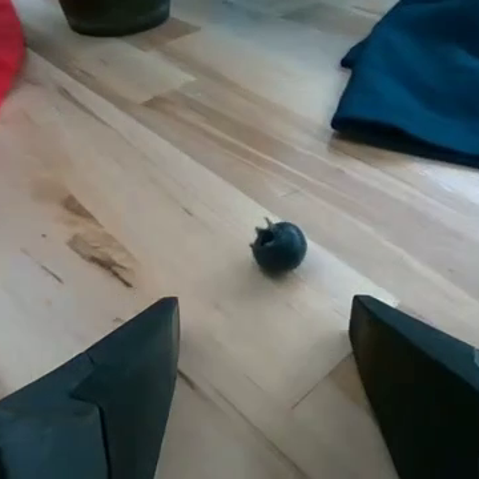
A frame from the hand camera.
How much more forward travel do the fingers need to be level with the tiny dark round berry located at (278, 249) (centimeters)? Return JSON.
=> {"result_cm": 1.4}
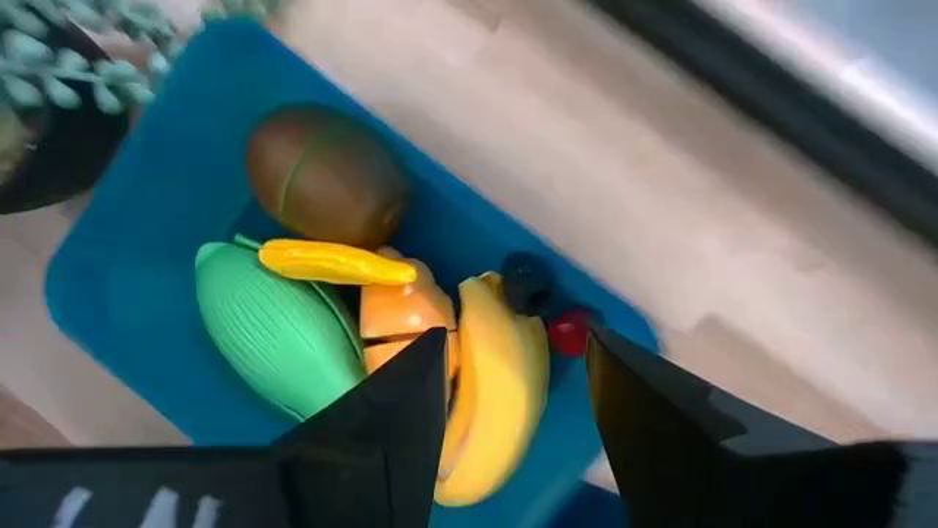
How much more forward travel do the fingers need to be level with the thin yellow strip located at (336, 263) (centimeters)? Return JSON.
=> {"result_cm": 6.9}
